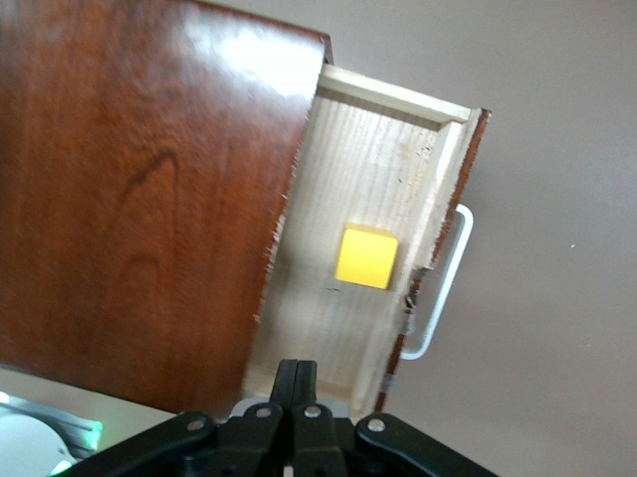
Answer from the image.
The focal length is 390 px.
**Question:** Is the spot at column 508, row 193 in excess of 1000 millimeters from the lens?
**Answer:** No.

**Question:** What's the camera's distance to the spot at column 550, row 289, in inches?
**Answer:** 20 inches.

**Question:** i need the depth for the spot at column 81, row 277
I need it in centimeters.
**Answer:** 33 centimeters.

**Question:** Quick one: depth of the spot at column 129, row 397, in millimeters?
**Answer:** 352 millimeters.

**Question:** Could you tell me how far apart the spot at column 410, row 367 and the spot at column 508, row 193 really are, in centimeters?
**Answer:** 27 centimeters.

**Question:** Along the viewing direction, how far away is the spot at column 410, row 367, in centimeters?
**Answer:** 55 centimeters.

